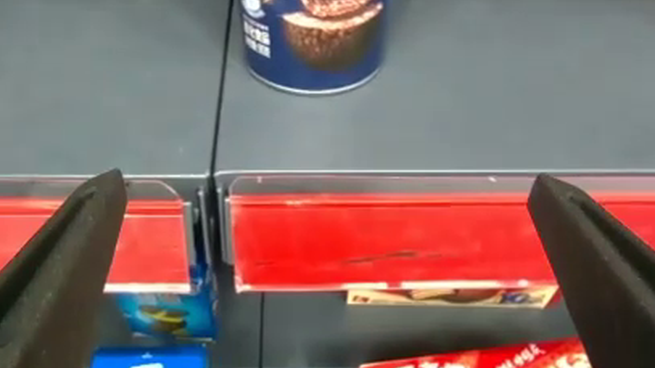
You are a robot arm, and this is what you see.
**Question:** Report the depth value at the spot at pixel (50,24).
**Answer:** 0.261 m

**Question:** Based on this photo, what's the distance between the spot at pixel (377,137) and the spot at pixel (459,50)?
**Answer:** 0.072 m

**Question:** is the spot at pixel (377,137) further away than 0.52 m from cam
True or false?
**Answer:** false

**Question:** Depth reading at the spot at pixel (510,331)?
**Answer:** 0.568 m

